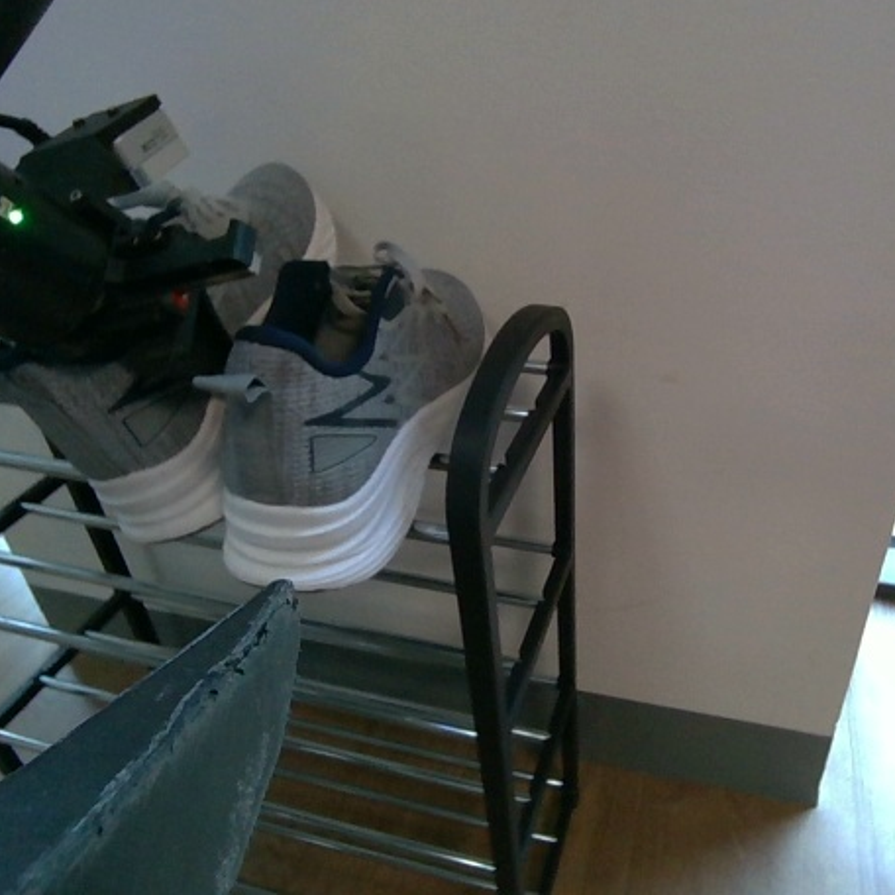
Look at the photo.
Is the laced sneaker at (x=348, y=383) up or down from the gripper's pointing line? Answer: Down
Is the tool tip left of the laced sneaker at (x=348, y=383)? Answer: No
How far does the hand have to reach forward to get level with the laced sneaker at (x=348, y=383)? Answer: Approx. 18.9 cm
